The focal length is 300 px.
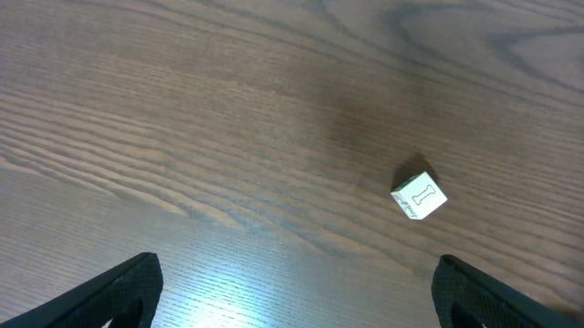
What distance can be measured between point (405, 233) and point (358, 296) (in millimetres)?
73

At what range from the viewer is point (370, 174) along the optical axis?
11.32 inches

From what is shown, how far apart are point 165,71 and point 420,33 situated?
272 mm

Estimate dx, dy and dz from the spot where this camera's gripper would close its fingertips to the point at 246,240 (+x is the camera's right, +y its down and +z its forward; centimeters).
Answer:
(-4.4, 3.9, 18.7)

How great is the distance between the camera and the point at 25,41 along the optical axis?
1.065 ft

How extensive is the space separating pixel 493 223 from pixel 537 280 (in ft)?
0.20

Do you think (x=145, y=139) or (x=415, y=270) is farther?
(x=145, y=139)

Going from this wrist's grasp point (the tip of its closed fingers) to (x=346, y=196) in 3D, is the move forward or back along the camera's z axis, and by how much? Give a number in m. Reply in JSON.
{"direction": "forward", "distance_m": 0.190}

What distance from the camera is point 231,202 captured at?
0.29 metres

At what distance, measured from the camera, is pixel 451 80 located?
30.0cm

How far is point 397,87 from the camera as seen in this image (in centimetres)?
30.1

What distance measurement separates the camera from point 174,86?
0.31 metres

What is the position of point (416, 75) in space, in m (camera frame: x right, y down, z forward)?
(0.125, -0.091, 0.302)

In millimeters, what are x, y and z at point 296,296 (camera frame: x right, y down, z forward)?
(2, 122, 273)

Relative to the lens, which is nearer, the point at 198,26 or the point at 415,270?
the point at 415,270

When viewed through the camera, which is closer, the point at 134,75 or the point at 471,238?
the point at 471,238

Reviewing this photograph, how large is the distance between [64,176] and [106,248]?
8.7 centimetres

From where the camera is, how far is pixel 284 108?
0.989 feet

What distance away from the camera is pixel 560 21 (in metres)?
0.31

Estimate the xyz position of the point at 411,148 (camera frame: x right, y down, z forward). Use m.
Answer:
(0.115, -0.015, 0.290)

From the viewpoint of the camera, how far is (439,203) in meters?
0.25

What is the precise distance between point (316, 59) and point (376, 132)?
9.8 cm

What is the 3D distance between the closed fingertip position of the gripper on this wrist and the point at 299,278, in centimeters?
19.4

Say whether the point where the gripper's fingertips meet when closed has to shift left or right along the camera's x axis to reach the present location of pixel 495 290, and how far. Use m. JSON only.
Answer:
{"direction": "right", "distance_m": 0.048}

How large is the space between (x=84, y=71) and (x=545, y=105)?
1.570 feet
